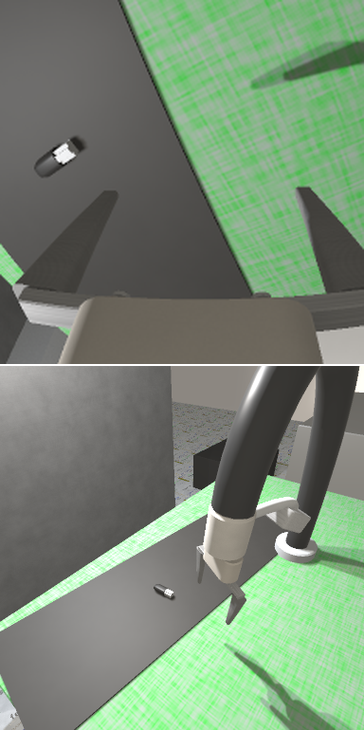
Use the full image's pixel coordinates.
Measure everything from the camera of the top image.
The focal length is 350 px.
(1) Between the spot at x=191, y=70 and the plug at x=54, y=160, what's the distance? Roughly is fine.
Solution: I get 12 cm.
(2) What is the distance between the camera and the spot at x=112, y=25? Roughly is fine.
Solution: Roughly 20 cm.
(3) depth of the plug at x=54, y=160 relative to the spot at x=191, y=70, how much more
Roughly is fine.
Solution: Close to 4 cm.
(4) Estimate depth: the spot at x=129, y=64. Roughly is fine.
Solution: It's about 21 cm away.
